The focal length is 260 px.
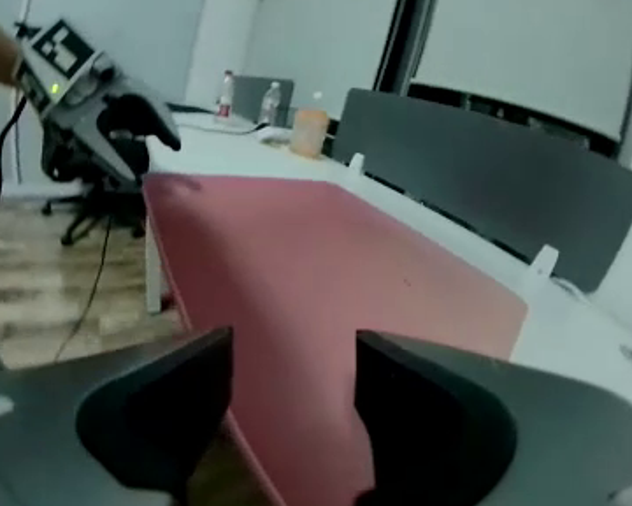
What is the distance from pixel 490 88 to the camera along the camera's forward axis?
64.3 cm

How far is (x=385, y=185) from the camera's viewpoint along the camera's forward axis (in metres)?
0.711

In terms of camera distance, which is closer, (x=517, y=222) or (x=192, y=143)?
(x=517, y=222)

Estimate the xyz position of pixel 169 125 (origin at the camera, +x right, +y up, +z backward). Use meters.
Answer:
(-0.180, 0.152, -0.271)

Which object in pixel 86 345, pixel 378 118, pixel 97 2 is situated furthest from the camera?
pixel 97 2

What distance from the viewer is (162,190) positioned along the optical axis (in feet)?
0.971

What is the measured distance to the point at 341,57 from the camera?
97.2cm

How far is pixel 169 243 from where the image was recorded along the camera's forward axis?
21.6 cm

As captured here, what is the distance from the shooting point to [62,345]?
0.711 metres

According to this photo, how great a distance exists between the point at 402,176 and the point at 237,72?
5.346 feet

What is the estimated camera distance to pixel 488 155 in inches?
19.31

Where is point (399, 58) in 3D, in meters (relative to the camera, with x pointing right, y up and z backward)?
(0.348, 0.744, -0.856)

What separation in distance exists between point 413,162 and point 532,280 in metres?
0.380

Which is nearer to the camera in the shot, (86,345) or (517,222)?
(517,222)

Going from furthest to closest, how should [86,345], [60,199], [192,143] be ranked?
[60,199], [86,345], [192,143]

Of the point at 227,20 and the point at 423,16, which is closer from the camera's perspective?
the point at 423,16

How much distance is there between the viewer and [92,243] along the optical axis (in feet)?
3.779

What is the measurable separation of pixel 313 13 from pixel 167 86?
1083 millimetres

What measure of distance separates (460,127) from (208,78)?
1732mm

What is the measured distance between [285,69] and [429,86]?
86.8 centimetres

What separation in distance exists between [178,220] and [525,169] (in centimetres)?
60.4

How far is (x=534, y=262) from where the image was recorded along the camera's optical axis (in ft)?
1.499

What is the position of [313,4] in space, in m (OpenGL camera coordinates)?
(0.015, 1.271, -1.014)
